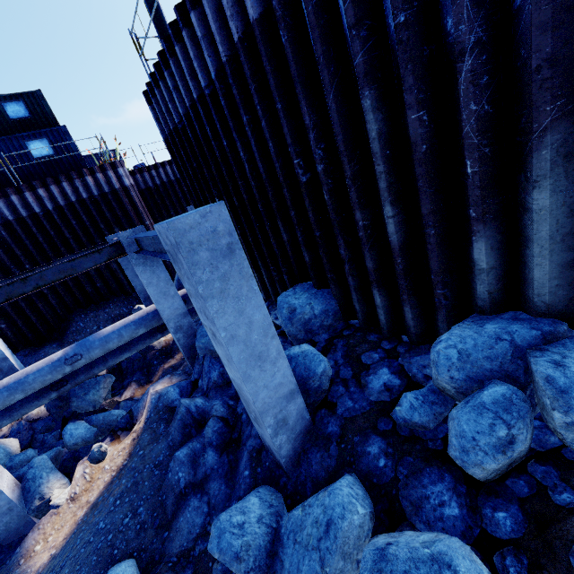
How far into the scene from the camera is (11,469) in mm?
7637

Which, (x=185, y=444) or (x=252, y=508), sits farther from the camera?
(x=185, y=444)

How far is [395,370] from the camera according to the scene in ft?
13.2

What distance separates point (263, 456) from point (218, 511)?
42.1 inches

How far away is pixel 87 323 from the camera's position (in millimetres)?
14023

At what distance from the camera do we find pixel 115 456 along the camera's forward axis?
6801 mm

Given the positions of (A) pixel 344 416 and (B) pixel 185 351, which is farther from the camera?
(B) pixel 185 351

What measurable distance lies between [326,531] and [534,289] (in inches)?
119

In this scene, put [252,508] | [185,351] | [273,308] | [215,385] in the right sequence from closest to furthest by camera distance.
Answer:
[252,508] < [215,385] < [273,308] < [185,351]

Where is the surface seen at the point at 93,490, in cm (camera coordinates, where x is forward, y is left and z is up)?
(624, 420, -442)

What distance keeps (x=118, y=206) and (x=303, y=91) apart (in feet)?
46.9

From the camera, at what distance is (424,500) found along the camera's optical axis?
279 centimetres

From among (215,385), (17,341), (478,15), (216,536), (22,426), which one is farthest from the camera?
(17,341)

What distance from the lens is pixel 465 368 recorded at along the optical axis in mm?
2883

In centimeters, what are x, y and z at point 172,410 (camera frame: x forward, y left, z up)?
(679, 271, -292)

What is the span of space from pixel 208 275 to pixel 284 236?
10.1 feet

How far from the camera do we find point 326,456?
3707 mm

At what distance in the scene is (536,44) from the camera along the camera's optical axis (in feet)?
6.64

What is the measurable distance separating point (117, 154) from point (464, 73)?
2188 cm

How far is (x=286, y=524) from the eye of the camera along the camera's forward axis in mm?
3160

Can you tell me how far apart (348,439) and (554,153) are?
11.6 ft

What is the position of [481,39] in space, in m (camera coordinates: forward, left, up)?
(2.28, -1.54, 1.97)
